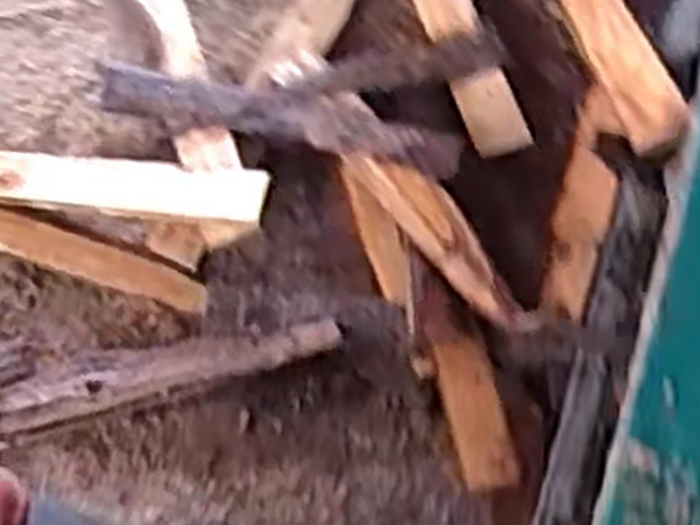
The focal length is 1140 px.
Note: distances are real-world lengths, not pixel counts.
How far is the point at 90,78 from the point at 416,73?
47.0cm

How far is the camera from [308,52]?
1.573 meters

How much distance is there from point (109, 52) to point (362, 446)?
678 millimetres

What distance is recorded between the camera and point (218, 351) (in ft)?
4.668

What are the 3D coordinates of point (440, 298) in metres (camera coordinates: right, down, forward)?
(0.109, 0.041, 1.420)

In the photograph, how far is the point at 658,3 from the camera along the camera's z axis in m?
1.457

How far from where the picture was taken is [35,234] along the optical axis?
4.974 feet

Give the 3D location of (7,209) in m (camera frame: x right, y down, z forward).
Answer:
(-0.464, -0.071, 1.526)

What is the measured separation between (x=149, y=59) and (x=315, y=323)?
1.561 ft

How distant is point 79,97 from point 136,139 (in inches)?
5.01

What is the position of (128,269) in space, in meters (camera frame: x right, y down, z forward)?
(-0.290, 0.008, 1.491)

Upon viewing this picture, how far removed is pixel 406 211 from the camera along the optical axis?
145.4cm

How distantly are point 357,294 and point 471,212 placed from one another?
0.582 feet

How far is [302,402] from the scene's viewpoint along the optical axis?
1.428 metres

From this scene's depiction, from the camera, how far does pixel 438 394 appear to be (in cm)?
140.5

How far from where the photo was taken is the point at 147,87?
1.592 metres

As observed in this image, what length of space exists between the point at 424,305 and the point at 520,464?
21.6 cm

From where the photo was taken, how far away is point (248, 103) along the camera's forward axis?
1547 mm
